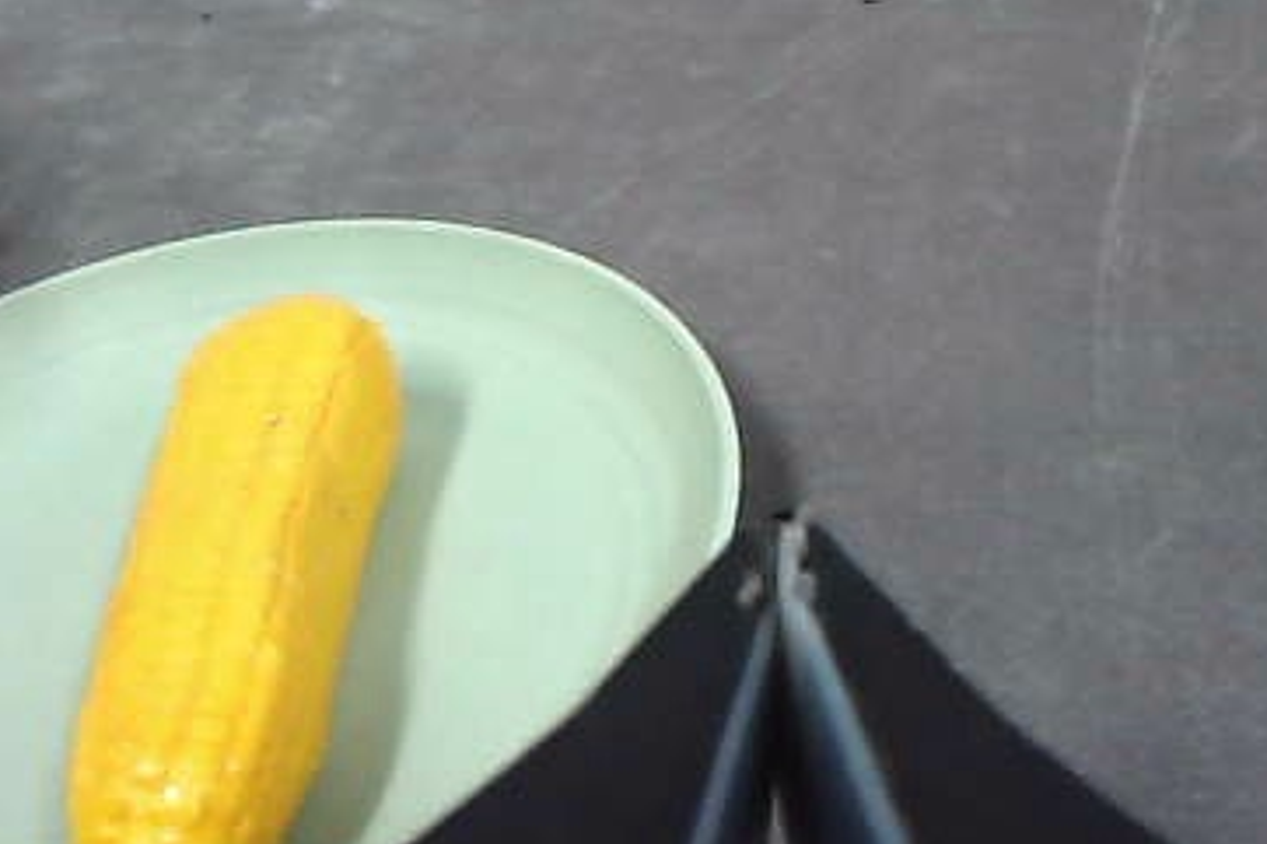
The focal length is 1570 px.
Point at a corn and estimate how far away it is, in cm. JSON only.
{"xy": [250, 583], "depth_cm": 25.2}
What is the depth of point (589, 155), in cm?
43.9
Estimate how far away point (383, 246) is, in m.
0.36
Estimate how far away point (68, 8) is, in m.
0.55
